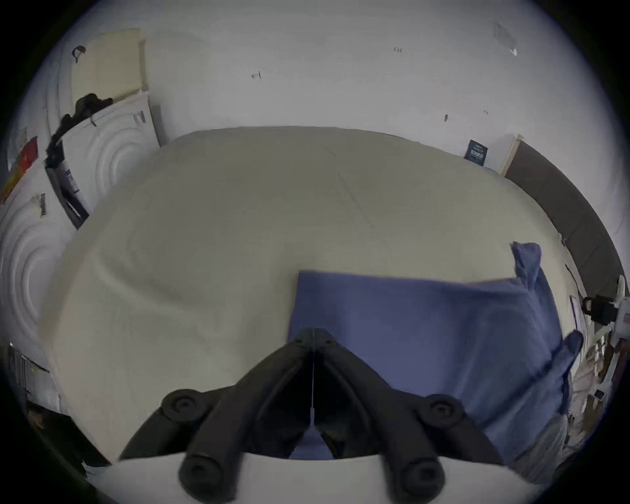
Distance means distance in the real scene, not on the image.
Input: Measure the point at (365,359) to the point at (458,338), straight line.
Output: 5.1 in
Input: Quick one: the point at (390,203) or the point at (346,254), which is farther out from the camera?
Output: the point at (390,203)
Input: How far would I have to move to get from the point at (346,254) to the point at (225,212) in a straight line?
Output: 8.3 in
